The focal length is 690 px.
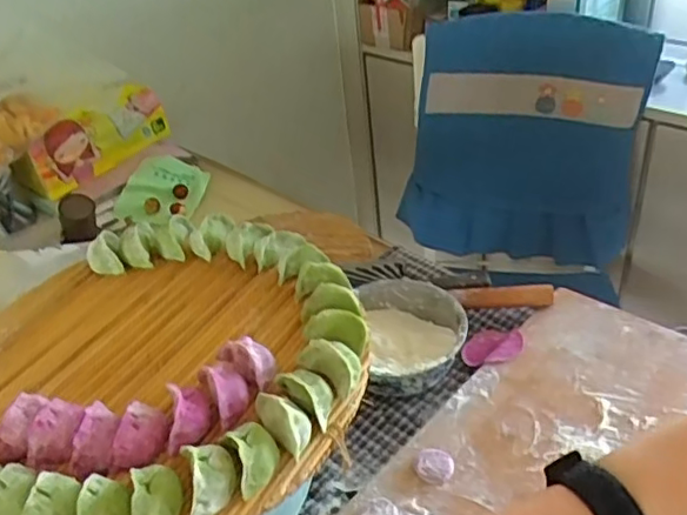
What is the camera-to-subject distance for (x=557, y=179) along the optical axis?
130.8 centimetres

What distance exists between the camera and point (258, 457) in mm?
513

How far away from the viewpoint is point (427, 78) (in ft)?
4.27

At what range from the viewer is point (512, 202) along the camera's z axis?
4.422 feet

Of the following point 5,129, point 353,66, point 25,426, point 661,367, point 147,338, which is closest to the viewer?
point 25,426

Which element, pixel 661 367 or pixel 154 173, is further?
pixel 154 173

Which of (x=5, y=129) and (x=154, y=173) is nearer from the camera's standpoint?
(x=5, y=129)

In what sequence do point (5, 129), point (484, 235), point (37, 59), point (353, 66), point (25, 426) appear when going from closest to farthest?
point (25, 426)
point (5, 129)
point (37, 59)
point (484, 235)
point (353, 66)

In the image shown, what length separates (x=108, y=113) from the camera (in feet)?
4.02

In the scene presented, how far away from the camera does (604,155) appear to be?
1.27 meters

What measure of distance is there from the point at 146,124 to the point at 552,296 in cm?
79.1

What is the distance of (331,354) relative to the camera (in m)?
0.59

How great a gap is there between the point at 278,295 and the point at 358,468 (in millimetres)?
207

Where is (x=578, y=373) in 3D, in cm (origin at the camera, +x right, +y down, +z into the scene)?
(26.3, 13.0, 77.3)

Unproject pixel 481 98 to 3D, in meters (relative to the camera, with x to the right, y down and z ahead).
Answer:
(0.259, -0.299, 1.293)

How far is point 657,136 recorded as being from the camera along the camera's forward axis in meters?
1.23

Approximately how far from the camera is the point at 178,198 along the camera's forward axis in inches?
46.11

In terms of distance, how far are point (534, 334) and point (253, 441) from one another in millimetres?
427

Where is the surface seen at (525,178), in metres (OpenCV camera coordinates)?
(0.347, -0.152, 1.318)

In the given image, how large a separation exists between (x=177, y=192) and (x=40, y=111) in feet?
0.80

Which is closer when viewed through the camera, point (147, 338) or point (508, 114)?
point (147, 338)

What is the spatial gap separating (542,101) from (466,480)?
0.80m

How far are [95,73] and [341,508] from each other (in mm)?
865
